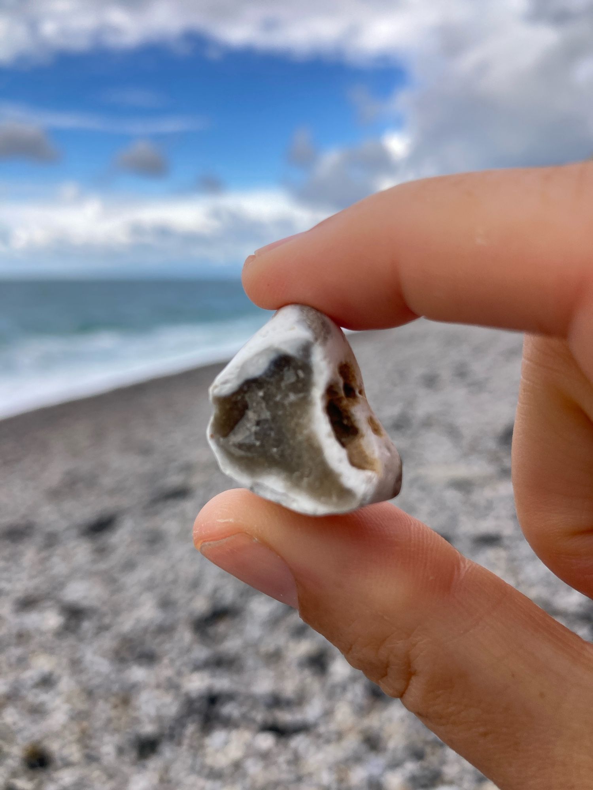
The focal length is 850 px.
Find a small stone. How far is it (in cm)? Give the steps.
Pixel: (301, 418)
Edge pixels: (255, 335), (352, 508)
Span in the image = sqrt((352 - 255)**2 + (508 - 335)**2) = 198 px
Physical span ~ 2.5 cm
Depth = focal length * physical span / span in the image = 850 * 2.5 / 198 = 10.7 cm
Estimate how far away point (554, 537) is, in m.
0.131
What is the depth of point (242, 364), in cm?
10.8
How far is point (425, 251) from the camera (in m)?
0.107
